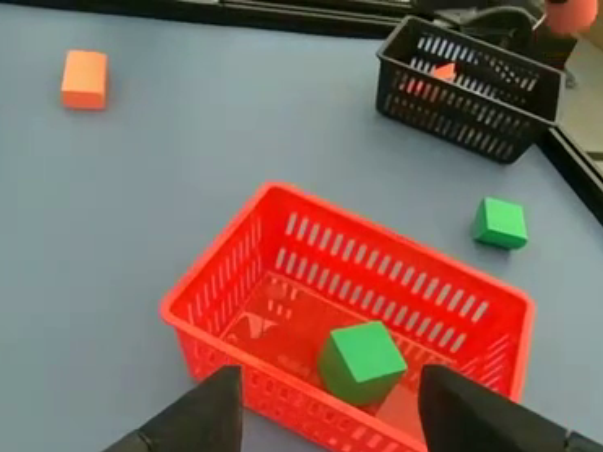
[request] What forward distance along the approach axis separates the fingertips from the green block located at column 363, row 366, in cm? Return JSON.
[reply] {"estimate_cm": 12.8}
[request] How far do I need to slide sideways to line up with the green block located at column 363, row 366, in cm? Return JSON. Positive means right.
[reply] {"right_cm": 2.9}
